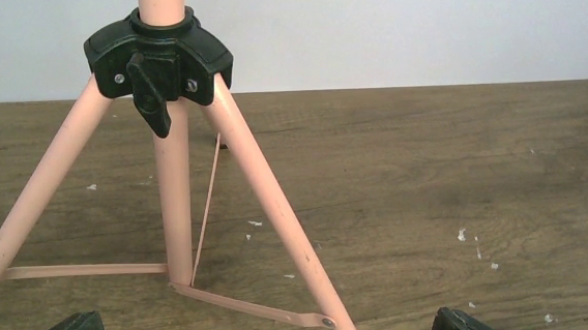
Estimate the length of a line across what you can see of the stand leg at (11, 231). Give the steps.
Real span ~ 1.2 cm
Opposite edges: (2, 226), (24, 239)
Apparent span = sqrt((24 - 2)**2 + (239 - 226)**2) = 26 px
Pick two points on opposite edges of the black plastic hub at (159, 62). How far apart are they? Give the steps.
Real span ~ 4.8 cm
Opposite edges: (118, 97), (201, 27)
Apparent span = sqrt((201 - 118)**2 + (97 - 27)**2) = 109 px
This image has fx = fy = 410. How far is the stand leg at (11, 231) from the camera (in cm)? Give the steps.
Depth = focal length * real span / apparent span = 410 * 1.2 / 26 = 18.9 cm
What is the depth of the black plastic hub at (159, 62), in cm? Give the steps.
Depth = focal length * real span / apparent span = 410 * 4.8 / 109 = 18.1 cm
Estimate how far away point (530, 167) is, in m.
0.554
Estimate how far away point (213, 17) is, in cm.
51.0
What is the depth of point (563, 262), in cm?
44.7
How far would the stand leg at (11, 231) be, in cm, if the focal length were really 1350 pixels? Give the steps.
Depth = focal length * real span / apparent span = 1350 * 1.2 / 26 = 62.3 cm
